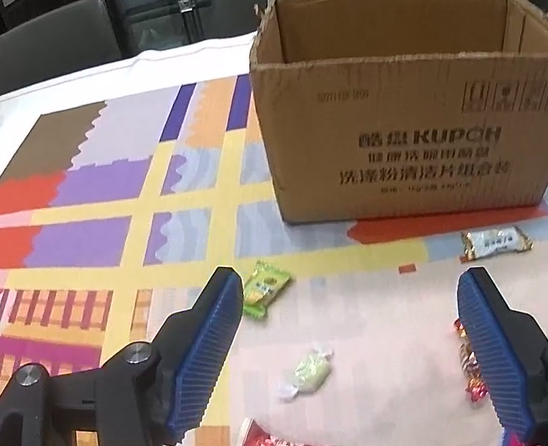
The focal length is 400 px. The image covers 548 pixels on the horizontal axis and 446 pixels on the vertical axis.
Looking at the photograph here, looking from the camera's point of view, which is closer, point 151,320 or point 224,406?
point 224,406

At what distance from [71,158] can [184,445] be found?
405 millimetres

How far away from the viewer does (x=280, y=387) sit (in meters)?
0.261

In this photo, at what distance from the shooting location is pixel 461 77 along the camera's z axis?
219 millimetres

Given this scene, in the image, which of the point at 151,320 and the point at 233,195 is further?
the point at 233,195

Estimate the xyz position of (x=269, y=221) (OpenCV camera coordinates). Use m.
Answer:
(-0.004, -0.001, 0.362)

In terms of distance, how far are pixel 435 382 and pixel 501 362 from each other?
0.187m

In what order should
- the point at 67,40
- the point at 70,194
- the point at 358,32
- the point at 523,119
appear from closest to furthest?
the point at 523,119 < the point at 358,32 < the point at 70,194 < the point at 67,40

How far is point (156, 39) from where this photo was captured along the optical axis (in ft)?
5.120

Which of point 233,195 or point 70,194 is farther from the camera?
point 70,194

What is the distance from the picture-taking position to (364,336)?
0.901 ft

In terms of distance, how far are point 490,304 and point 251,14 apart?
708 mm

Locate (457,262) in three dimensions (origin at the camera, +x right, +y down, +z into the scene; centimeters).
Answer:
(14.3, 3.4, 29.4)

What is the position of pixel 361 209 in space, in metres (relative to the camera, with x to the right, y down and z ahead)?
(0.072, -0.011, 0.326)

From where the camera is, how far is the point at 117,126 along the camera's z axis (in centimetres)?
52.7

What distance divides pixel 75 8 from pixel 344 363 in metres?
0.879

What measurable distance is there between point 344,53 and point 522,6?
180 millimetres

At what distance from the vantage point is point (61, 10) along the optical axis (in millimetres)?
730

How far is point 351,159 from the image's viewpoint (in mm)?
283

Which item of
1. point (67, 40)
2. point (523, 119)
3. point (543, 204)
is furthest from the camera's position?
point (67, 40)

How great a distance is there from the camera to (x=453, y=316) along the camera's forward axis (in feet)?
0.875

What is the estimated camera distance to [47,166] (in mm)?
500

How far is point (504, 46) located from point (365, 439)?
1.217 ft
